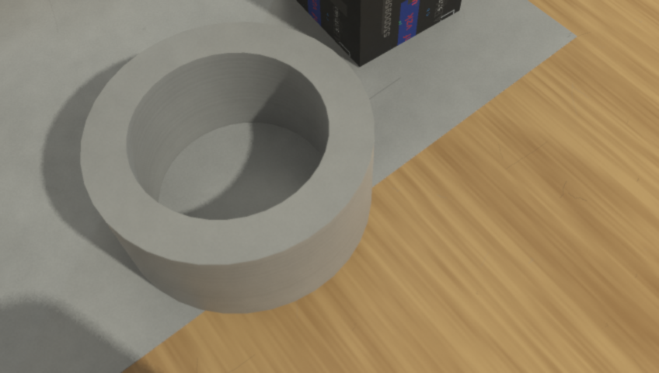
Input: So is the surface at (202, 92) further from the camera than 0.2 metres, would you say?
Output: yes
Input: I'm trying to figure out if the surface at (650, 195) or the surface at (111, 147) is closer to the camera. Which?
Output: The surface at (111, 147) is nearer the lens.
Input: Camera distance of the surface at (126, 108)?
Output: It's about 0.254 metres away.
Input: In this image, is the surface at (648, 297) over 0.3 metres away from the camera?
Output: no
Input: Distance of the surface at (318, 117) from the lens?
Output: About 0.272 metres.
